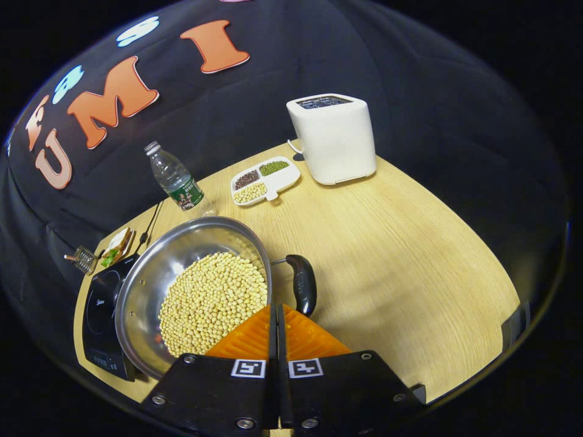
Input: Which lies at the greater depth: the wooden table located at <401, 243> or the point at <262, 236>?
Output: Between the point at <262, 236> and the wooden table located at <401, 243>, the one that lies farther from the camera is the point at <262, 236>.
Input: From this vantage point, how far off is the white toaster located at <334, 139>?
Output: The distance between the camera and the white toaster located at <334, 139> comes out to 27.1 cm.
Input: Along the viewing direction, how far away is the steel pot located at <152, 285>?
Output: The estimated depth of the steel pot located at <152, 285> from the camera is 24.6 cm.
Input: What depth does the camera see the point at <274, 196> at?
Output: In camera coordinates, the point at <274, 196> has a depth of 34.3 cm.
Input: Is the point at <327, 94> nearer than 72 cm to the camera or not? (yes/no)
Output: Yes
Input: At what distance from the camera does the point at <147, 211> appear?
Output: From the viewpoint of this photo, the point at <147, 211> is 56.3 cm away.
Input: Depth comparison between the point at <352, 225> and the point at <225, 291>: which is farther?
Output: Between the point at <352, 225> and the point at <225, 291>, the object deeper in the scene is the point at <352, 225>.
